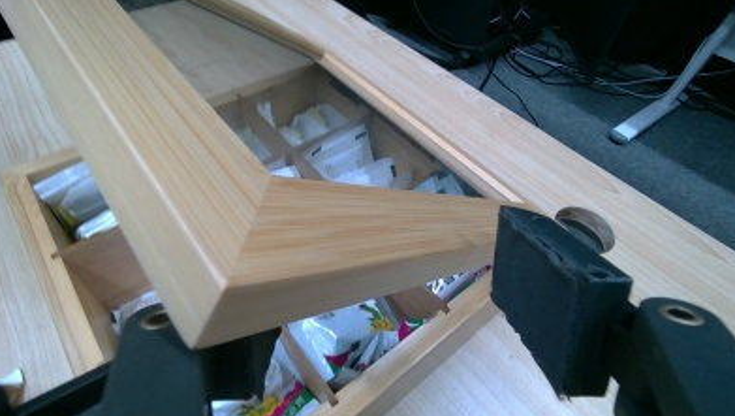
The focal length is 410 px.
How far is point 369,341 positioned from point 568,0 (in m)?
2.035

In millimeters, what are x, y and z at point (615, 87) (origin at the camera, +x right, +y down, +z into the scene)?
(1047, -508, 1743)

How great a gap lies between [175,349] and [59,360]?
24.5 cm

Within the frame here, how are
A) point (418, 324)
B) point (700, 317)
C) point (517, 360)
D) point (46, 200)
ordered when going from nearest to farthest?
point (700, 317) < point (418, 324) < point (46, 200) < point (517, 360)

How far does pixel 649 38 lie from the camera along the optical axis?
5.797ft

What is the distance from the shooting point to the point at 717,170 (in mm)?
1474

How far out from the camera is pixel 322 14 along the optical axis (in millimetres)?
546

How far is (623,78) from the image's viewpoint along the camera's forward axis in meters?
1.773

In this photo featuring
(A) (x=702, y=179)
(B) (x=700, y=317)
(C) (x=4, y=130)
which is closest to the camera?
(B) (x=700, y=317)

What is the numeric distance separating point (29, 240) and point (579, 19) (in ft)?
6.382

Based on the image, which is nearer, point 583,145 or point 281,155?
point 281,155

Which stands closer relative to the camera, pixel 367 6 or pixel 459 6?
pixel 459 6

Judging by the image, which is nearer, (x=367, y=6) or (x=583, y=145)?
(x=583, y=145)

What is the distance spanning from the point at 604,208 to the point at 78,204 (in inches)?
15.97

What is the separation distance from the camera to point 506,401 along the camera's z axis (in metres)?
0.249

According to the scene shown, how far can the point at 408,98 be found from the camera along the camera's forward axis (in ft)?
1.453

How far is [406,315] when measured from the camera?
22.9 centimetres

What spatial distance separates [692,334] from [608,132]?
1754mm

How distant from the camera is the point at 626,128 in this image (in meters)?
1.527

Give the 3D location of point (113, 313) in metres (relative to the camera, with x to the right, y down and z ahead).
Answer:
(-0.158, 0.065, 0.247)

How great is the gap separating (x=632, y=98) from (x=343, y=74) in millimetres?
1828

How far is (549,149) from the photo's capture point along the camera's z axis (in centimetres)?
41.2

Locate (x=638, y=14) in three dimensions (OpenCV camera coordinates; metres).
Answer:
(1.115, -0.799, 1.704)
